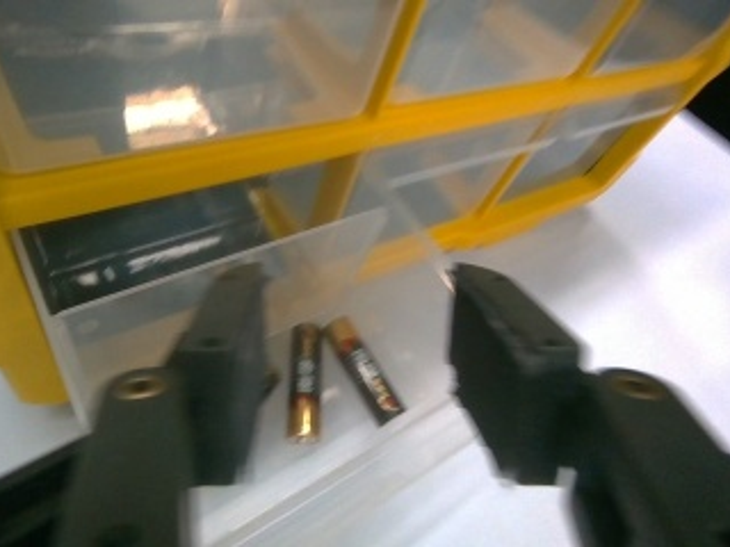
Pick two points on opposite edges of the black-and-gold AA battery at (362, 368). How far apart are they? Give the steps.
Actual size: about 4.8 cm
Edge pixels: (333, 321), (392, 416)
Size in pixels = sqrt((392 - 333)^2 + (416 - 321)^2) = 112 px
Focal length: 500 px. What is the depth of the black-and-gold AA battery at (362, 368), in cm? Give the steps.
Distance from the camera = focal length * actual size / size in pixels = 500 * 4.8 / 112 = 21.4 cm
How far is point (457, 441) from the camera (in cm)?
24.3
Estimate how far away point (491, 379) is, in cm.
8.4
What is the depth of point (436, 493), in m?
0.226
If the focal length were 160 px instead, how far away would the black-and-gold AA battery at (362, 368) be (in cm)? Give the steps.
Distance from the camera = focal length * actual size / size in pixels = 160 * 4.8 / 112 = 6.9 cm
